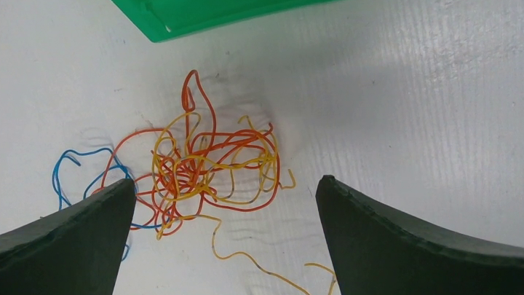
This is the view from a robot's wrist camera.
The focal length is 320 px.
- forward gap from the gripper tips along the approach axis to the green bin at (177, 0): 8.1 cm
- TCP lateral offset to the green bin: 2.6 cm to the left
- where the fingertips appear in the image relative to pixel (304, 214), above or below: above
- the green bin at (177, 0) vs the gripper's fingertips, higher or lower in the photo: higher
